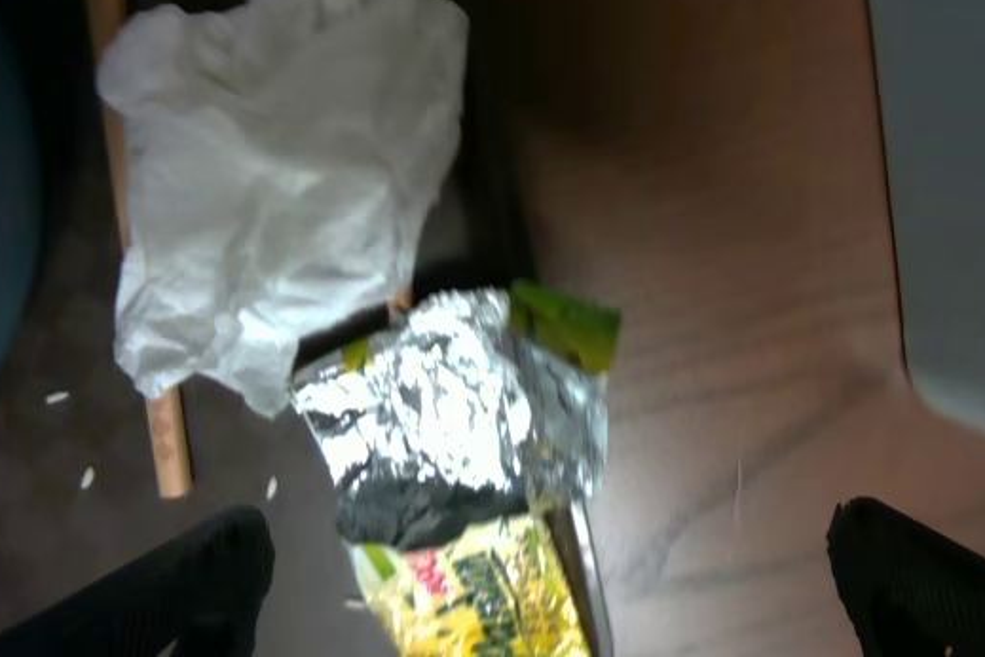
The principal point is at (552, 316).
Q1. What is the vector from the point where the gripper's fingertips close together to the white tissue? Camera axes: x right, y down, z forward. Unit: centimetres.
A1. -5.6, -8.0, 3.5

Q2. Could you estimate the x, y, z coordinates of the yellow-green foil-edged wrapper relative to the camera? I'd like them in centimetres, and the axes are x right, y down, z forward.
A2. -2.5, 8.3, 18.1

